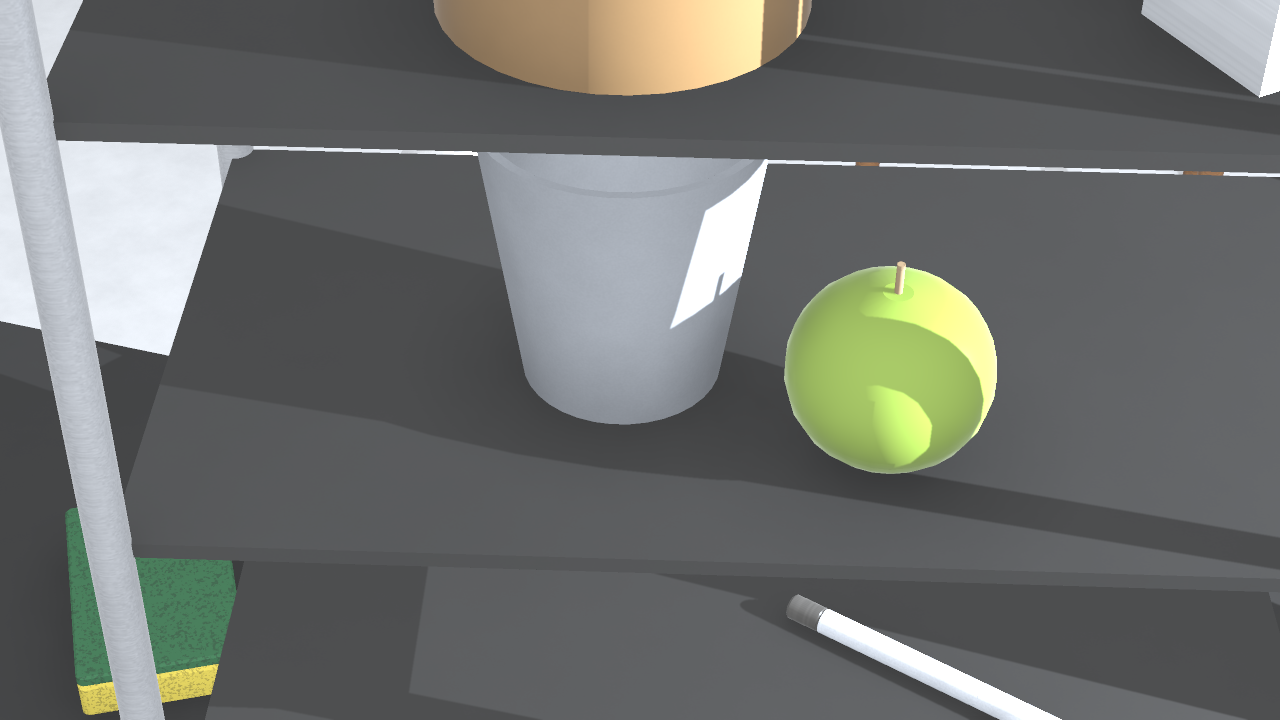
### the depth at the cup at (621, 274)?
About 63.5 centimeters

### the depth at the spot at pixel (88, 594)?
About 100.3 centimeters

### What's the depth of the spot at pixel (685, 384) in this frame?
About 67.9 centimeters

### closest to cam between the spot at pixel (70, 615) and the spot at pixel (835, 583)?
The spot at pixel (835, 583)

### Which is closer to where the photo was taken from, the spot at pixel (1144, 129) or the spot at pixel (210, 603)?
The spot at pixel (1144, 129)

### So how far away from us is the spot at pixel (1214, 599) in this picture?
About 83.2 centimeters

